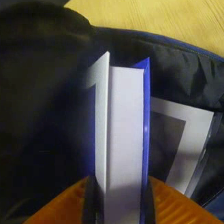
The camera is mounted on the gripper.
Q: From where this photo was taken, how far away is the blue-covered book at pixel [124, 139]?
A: Approximately 13.9 cm
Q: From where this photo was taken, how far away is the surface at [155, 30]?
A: Approximately 33.5 cm
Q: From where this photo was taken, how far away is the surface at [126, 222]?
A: Approximately 13.3 cm
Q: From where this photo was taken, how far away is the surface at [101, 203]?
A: Approximately 13.4 cm
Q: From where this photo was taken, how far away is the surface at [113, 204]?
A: Approximately 13.3 cm
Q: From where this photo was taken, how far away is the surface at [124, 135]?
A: Approximately 13.9 cm
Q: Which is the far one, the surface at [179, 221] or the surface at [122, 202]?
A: The surface at [122, 202]
